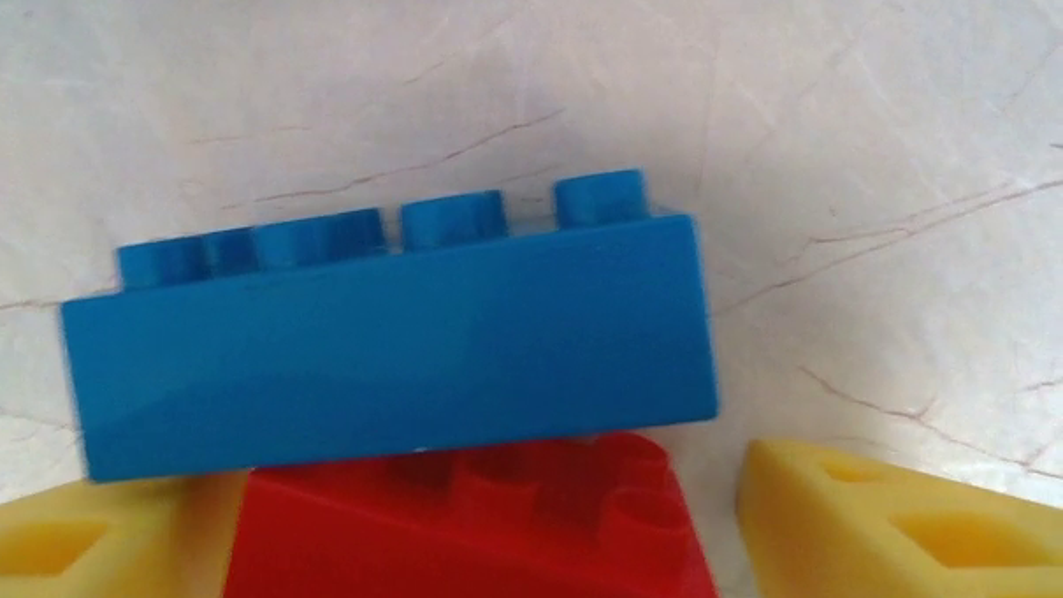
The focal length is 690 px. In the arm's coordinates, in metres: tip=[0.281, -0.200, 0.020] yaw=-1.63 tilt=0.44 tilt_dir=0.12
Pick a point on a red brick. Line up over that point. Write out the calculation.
Red brick: pixel (466, 558)
Spot straight below the gripper: (496, 478)
Offset right in the image ≈ -0.001 m
Offset up in the image ≈ 0.003 m
Image right, in the arm's axes = (cos(yaw), sin(yaw)) = (cos(-1.63), sin(-1.63)) = (-0.059, -0.998)
Image up, in the arm's axes = (-sin(yaw), cos(yaw)) = (0.998, -0.059)
Move = offset right × image right + offset up × image up = -0.001 × (-0.059, -0.998) + 0.003 × (0.998, -0.059) = (0.003, 0.001) m
Target = tip + move = (0.281, -0.200) + (0.003, 0.001) = (0.284, -0.199) m
Distance to move = √(0.003² + 0.001²) = 0.003 m
Lined up before the move (within 0.02 m)? 0.003 < 0.02, so yes
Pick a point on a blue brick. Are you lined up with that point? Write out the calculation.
Blue brick: pixel (396, 356)
Spot straight below the gripper: (496, 478)
Offset right in the image ≈ -0.007 m
Offset up in the image ≈ 0.023 m
Image right, in the arm's axes = (cos(yaw), sin(yaw)) = (cos(-1.63), sin(-1.63)) = (-0.059, -0.998)
Image up, in the arm's axes = (-sin(yaw), cos(yaw)) = (0.998, -0.059)
Move = offset right × image right + offset up × image up = -0.007 × (-0.059, -0.998) + 0.023 × (0.998, -0.059) = (0.023, 0.006) m
Target = tip + move = (0.281, -0.200) + (0.023, 0.006) = (0.304, -0.194) m
Distance to move = √(0.023² + 0.006²) = 0.024 m
Lined up (within 0.02 m)? 0.024 ≥ 0.02, so no
